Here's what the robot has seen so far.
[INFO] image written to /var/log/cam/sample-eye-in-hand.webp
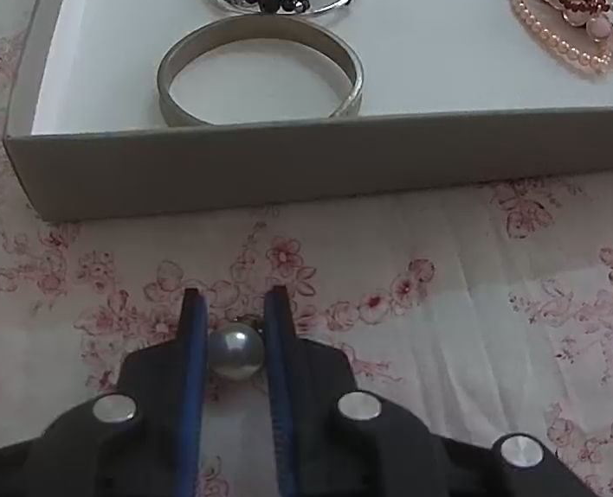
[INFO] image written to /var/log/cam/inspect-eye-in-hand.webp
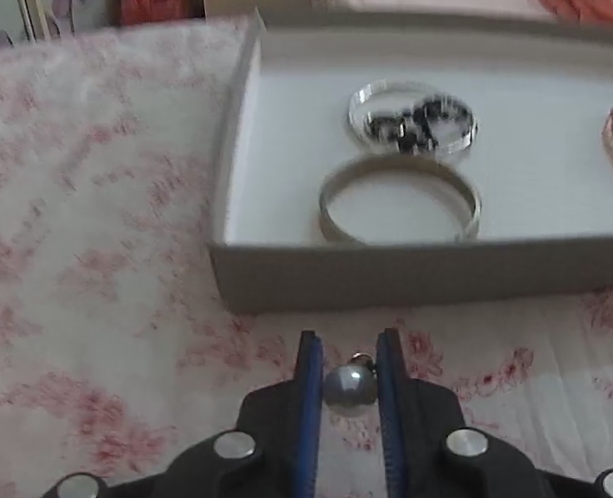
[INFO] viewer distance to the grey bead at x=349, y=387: 0.12m
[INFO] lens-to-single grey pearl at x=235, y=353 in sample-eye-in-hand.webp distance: 0.12m
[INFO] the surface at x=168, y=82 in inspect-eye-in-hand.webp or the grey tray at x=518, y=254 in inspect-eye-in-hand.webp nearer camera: the grey tray at x=518, y=254 in inspect-eye-in-hand.webp
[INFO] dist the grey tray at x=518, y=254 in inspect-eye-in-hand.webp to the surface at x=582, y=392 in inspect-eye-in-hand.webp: 0.05m
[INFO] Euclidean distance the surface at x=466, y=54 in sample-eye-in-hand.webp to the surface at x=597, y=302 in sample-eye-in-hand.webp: 0.11m
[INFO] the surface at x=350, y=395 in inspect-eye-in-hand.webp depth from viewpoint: 0.12m
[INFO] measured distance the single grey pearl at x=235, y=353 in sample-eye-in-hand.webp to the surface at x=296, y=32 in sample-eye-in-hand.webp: 0.12m
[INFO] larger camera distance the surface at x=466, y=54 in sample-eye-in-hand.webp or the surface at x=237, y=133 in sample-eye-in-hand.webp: the surface at x=466, y=54 in sample-eye-in-hand.webp
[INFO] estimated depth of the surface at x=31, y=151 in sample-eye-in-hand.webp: 0.11m
